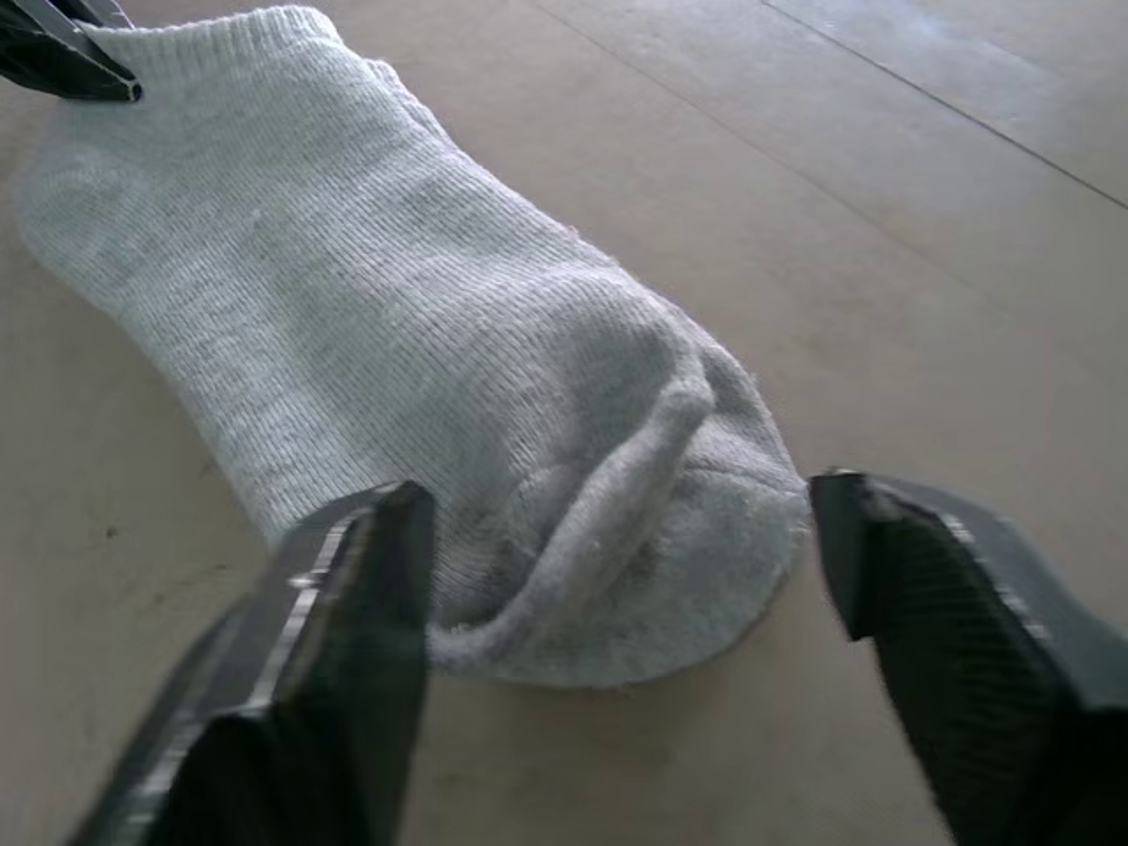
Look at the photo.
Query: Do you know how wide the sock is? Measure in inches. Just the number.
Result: 3.2
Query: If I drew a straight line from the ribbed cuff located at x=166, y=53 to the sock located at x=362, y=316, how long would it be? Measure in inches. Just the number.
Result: 3.9
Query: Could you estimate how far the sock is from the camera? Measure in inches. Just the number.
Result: 5.4
